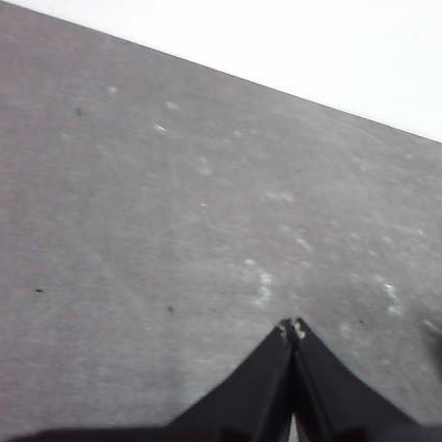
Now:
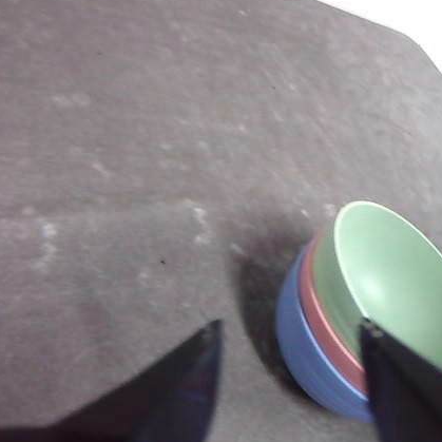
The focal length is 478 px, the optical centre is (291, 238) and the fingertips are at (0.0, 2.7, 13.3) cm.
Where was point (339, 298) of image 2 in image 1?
out of view
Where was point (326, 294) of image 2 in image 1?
out of view
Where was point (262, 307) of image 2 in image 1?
out of view
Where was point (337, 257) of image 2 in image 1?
out of view
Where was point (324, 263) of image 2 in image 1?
out of view
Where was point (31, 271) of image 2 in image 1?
[251, 305]
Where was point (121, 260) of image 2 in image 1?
[324, 312]
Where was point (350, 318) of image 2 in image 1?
out of view
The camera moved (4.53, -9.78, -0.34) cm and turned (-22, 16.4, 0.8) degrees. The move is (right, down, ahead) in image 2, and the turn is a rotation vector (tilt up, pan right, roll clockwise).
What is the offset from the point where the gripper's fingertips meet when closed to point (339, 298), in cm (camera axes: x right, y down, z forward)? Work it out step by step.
Same point in image 1: out of view, so can't triangulate
Depth ≈ 28.7 cm
Right of the camera = (x - centre x) · depth / focal length = (339 - 291) · 28.7 / 478 = 2.9 cm
Down from the camera = (y - centre y) · depth / focal length = (298 - 238) · 28.7 / 478 = 3.6 cm
From the fingertips = (right, down, depth) - fingertips = (2.9, 3.6, 28.7) - (0.0, 2.7, 13.3) = (2.9, 0.9, 15.4) cm
Between the fingers? no
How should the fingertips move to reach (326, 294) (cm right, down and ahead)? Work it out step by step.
Same point in image 1: out of view, so can't triangulate
Depth ≈ 29.7 cm
Right of the camera = (x - centre x) · depth / focal length = (326 - 291) · 29.7 / 478 = 2.2 cm
Down from the camera = (y - centre y) · depth / focal length = (294 - 238) · 29.7 / 478 = 3.5 cm
From the fingertips = (right, down, depth) - fingertips = (2.2, 3.5, 29.7) - (0.0, 2.7, 13.3) = (2.2, 0.8, 16.4) cm
Between the fingers? no
